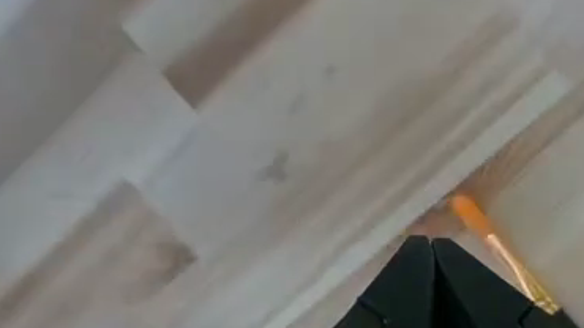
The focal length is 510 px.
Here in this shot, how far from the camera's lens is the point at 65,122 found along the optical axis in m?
0.220

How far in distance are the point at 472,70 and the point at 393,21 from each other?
34 millimetres

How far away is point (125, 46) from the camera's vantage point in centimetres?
21.1

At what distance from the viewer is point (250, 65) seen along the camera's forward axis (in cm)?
20.0

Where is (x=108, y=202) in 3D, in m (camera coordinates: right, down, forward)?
(-0.072, 0.016, 0.219)

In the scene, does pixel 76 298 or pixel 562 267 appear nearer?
pixel 562 267

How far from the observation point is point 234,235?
208mm

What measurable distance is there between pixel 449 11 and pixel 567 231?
0.306ft

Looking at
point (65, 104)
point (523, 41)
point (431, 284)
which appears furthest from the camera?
point (65, 104)

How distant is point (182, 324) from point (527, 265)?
0.460 ft

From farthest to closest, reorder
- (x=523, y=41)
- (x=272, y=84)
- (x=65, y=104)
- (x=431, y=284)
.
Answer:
(x=65, y=104) > (x=272, y=84) > (x=523, y=41) > (x=431, y=284)

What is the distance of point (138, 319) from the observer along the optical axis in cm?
22.1

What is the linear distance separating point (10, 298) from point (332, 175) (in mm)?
147

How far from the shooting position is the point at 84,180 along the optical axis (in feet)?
0.724

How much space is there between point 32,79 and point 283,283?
128mm

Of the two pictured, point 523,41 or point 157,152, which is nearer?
point 523,41

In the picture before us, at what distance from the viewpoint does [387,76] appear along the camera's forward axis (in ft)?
0.619

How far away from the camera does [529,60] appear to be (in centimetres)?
17.6

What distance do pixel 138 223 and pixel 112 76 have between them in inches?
2.31

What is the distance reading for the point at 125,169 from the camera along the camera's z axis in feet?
0.709

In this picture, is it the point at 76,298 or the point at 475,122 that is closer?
the point at 475,122

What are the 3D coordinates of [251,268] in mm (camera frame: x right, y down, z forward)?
(-15, 42, 208)

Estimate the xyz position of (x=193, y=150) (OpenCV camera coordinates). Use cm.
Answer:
(-3.7, -0.5, 20.9)
